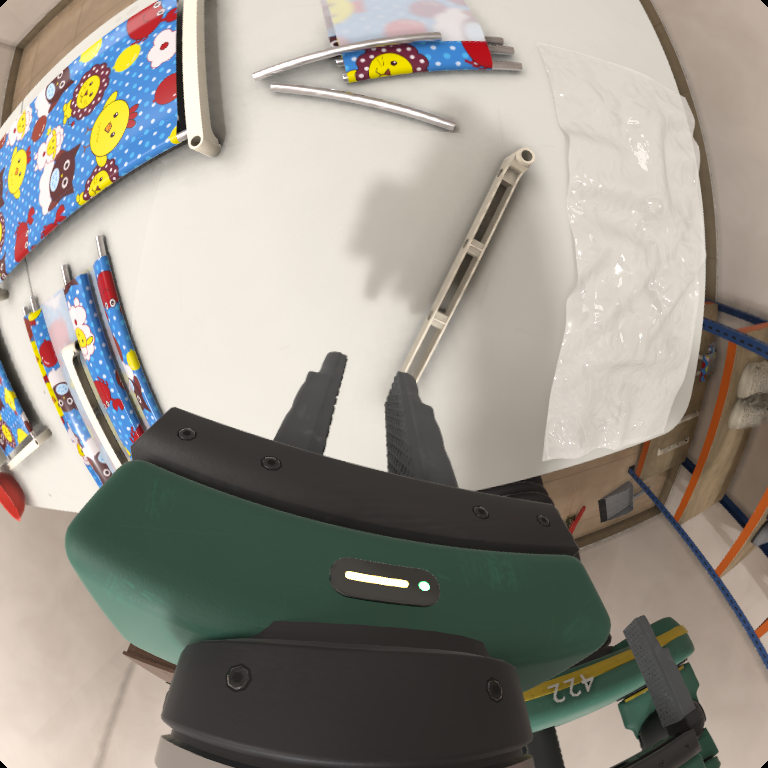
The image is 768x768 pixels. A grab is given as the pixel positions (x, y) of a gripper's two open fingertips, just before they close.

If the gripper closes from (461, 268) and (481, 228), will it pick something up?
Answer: No

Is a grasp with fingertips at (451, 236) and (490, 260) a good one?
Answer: Yes

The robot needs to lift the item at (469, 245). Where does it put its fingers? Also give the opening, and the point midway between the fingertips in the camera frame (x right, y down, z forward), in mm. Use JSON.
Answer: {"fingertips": [[444, 253], [483, 273]], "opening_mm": 39, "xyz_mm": [69, -104, 260]}

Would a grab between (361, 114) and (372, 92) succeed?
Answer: Yes

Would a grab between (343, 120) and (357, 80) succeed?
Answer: No

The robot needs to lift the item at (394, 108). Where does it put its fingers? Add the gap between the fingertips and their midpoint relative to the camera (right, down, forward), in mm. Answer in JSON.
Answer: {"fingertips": [[355, 115], [366, 88]], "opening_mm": 30, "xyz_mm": [-19, -240, 202]}

